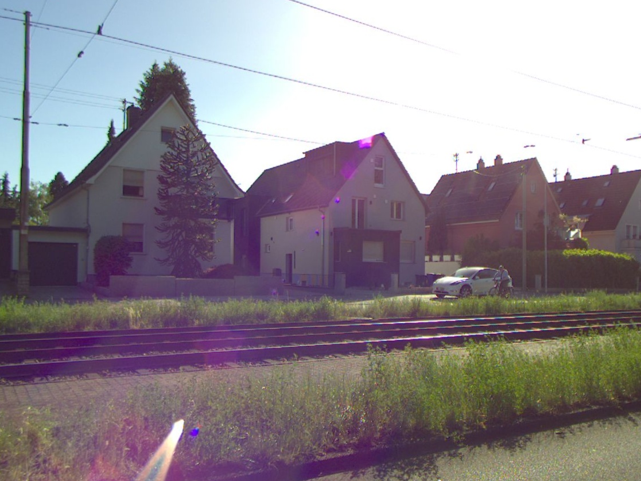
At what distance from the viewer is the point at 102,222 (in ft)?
93.9

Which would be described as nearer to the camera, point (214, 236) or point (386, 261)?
point (214, 236)

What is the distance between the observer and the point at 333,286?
2934 cm

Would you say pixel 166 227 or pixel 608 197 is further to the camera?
pixel 608 197

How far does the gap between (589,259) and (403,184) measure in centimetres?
1418

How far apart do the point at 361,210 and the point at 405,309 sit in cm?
2146

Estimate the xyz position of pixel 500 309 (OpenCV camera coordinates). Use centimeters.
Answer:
(593, 219, 1899)

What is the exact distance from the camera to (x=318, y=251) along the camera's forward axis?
36.7m

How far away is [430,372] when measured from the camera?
5.75 metres

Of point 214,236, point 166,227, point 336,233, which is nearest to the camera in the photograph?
point 166,227

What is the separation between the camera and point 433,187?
5505cm

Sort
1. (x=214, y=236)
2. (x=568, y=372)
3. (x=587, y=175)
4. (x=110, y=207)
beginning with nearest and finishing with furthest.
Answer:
(x=568, y=372), (x=110, y=207), (x=214, y=236), (x=587, y=175)

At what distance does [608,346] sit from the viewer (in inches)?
328

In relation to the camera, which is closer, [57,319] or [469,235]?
[57,319]

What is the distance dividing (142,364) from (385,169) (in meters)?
32.0

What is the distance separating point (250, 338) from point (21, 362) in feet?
16.5

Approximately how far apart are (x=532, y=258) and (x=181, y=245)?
23.9 m

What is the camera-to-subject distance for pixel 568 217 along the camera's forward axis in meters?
57.6

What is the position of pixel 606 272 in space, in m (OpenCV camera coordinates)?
(21.05, 2.33, 42.75)

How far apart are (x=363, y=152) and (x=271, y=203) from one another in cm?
860

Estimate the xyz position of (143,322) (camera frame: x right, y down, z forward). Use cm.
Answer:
(-403, 178, 1261)

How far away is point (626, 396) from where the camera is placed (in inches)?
252

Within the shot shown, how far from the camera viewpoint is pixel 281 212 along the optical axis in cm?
4099
